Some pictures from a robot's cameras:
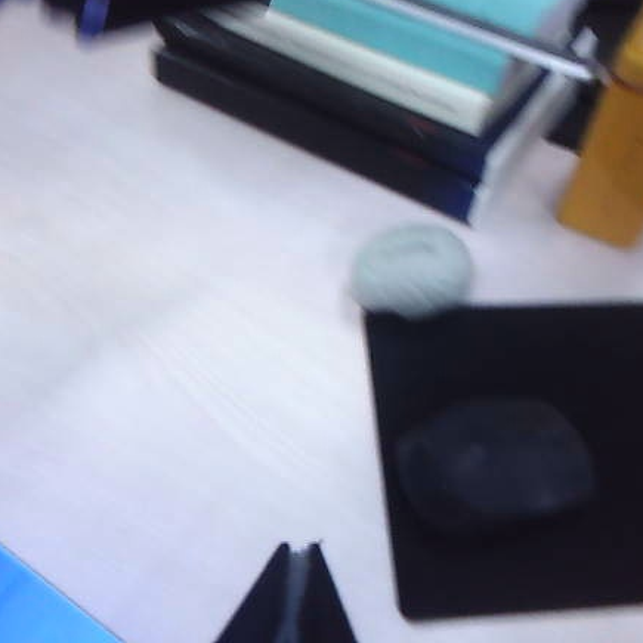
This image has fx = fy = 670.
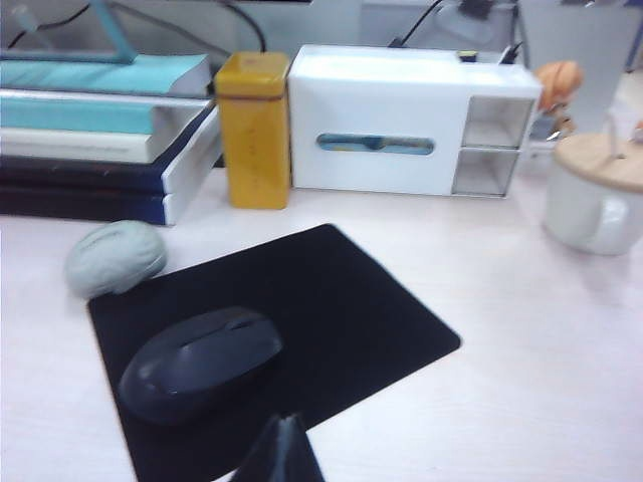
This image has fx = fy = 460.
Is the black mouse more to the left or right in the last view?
left
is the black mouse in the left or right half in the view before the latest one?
right
